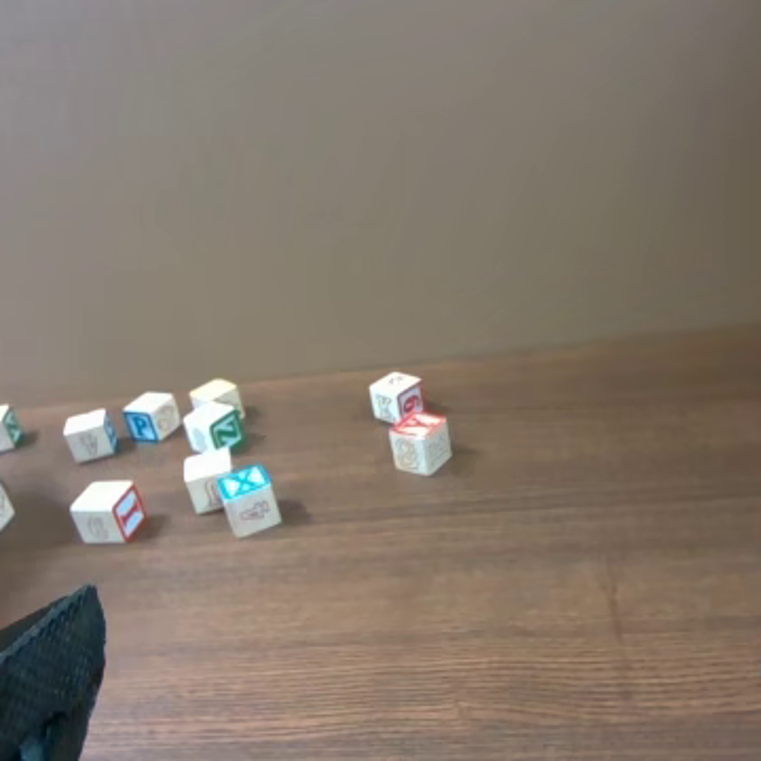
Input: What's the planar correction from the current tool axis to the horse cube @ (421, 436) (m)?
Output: Go 0.011 m to the left and 0.154 m down.
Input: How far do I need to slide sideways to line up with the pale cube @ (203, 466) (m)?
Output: That's 0.158 m to the left.
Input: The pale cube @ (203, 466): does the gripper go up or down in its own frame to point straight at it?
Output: To aim directly at the pale cube @ (203, 466), the end effector must shift, in its own frame, down.
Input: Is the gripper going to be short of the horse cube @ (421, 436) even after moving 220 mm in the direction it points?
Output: Yes.
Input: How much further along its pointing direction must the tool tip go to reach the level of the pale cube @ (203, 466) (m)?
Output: 0.322 m from the fingertips.
